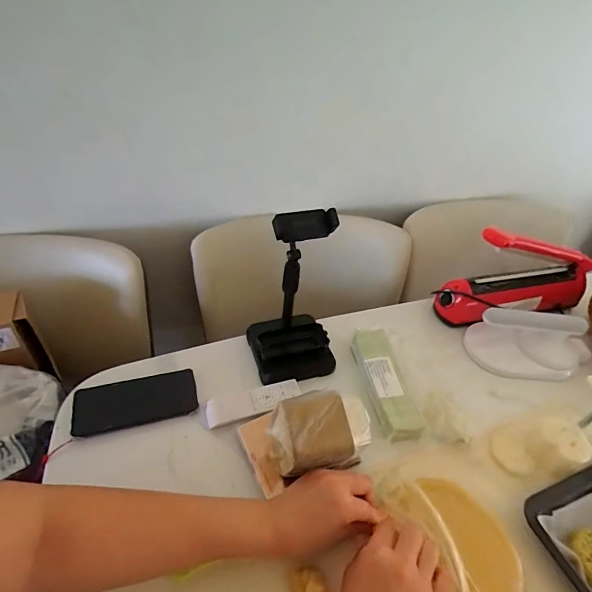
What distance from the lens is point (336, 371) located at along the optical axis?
0.615m

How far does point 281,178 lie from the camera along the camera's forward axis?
63.0 cm

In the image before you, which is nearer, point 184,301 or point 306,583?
point 306,583

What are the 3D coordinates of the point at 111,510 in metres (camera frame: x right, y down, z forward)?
(-0.169, 0.197, 0.354)

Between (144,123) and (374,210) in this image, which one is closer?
(144,123)

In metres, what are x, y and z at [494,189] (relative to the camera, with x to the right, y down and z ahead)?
(0.460, -0.246, 0.897)

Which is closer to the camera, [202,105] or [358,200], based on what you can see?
[202,105]

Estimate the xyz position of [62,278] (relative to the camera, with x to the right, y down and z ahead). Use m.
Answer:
(-0.393, -0.030, 0.653)

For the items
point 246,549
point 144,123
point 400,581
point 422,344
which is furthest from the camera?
point 422,344

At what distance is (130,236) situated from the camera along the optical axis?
725mm

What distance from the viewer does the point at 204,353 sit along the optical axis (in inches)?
24.47

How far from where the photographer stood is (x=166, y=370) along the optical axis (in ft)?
1.904

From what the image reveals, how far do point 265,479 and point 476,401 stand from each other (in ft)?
1.135

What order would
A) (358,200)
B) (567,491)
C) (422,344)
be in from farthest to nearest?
(358,200), (422,344), (567,491)

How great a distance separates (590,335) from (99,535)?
82.3 centimetres

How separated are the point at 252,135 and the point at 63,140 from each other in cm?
23.6

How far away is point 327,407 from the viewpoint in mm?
454

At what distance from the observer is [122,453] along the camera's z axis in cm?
49.9

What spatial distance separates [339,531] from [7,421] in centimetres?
45.1

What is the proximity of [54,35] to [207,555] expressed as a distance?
1.483 feet

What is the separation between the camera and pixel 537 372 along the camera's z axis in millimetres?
652

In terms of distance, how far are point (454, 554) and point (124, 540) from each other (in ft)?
1.082

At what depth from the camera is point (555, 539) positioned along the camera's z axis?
0.444m
